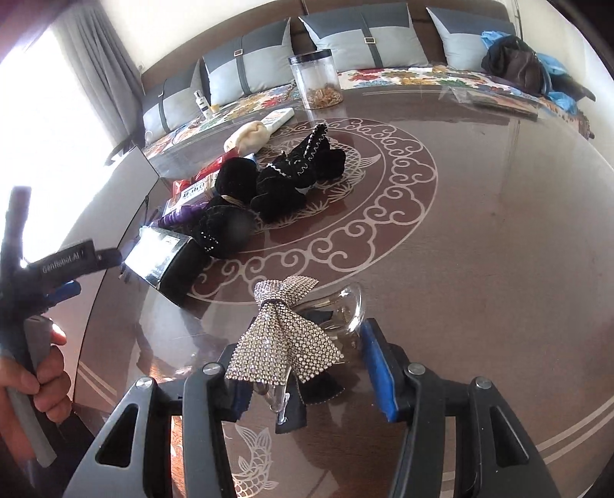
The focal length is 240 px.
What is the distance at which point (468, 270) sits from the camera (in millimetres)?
140

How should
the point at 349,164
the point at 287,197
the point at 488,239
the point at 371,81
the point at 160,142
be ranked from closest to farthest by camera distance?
the point at 488,239
the point at 287,197
the point at 349,164
the point at 371,81
the point at 160,142

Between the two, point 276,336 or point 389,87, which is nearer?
point 276,336

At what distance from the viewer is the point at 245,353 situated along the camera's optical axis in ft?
0.285

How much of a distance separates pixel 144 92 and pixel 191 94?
58.6 cm

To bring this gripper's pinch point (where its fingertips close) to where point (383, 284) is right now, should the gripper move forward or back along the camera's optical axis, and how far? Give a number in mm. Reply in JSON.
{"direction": "forward", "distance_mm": 25}

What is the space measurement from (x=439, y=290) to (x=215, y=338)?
0.540ft

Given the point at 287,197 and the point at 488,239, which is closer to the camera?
the point at 488,239

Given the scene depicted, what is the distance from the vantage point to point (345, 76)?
0.786 metres

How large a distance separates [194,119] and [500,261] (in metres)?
1.544

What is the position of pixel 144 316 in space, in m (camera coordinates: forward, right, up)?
(0.201, -0.177, -0.056)

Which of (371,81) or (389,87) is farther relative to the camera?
(371,81)

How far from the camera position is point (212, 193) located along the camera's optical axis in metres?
0.260

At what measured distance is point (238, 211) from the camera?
0.198m

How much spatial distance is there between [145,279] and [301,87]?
428 millimetres

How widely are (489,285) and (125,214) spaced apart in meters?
0.526

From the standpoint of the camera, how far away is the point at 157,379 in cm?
15.4

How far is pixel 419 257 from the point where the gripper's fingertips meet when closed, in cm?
9.1

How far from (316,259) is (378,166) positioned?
0.428 ft

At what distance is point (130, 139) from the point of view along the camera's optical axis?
1.179 m

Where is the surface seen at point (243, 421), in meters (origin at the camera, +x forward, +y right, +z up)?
(0.123, -0.044, -0.102)

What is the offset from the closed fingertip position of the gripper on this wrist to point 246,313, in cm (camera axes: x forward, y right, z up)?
(4.1, -4.9, -0.2)

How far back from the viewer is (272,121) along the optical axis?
363 millimetres

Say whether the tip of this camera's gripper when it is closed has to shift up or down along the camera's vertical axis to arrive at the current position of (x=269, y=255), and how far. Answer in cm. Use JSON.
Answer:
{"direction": "up", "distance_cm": 4.3}

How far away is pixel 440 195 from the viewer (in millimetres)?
184

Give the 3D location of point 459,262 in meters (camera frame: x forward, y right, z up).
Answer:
(0.145, 0.105, 0.000)

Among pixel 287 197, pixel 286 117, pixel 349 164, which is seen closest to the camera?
pixel 287 197
